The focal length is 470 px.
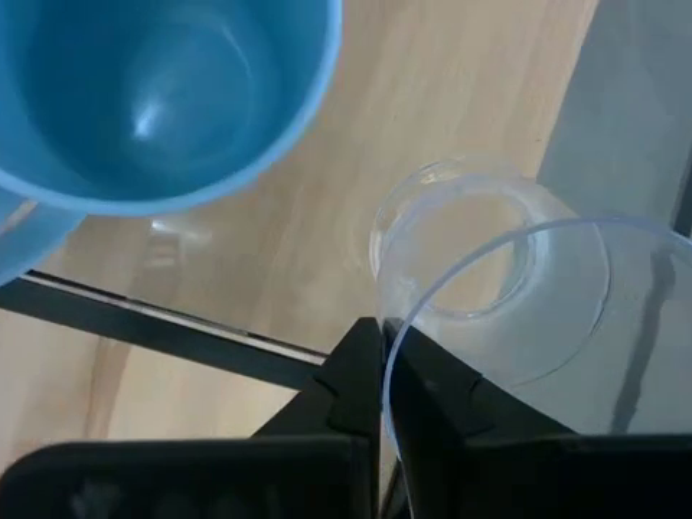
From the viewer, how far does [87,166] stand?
0.498ft

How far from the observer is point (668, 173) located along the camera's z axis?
4.416ft

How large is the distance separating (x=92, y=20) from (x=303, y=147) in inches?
3.27

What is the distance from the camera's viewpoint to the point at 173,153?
0.177m

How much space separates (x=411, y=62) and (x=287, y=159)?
0.066 metres

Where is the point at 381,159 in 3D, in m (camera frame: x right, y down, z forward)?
(0.015, -0.042, 0.197)

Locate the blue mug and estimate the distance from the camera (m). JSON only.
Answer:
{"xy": [121, 87], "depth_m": 0.170}

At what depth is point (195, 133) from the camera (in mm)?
178

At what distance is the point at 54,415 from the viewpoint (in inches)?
12.45

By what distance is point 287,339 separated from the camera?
0.652ft

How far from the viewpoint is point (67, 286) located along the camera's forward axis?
6.94 inches

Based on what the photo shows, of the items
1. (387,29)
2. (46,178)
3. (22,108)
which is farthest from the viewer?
(387,29)

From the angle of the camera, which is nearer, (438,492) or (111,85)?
(438,492)

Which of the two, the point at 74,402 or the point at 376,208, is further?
the point at 74,402

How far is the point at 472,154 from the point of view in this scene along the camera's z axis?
0.667ft

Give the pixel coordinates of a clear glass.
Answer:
(552, 290)

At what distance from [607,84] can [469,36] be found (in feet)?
4.330

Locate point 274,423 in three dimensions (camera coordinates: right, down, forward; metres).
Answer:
(-0.009, 0.021, 0.061)

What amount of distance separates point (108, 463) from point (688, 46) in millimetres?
1758
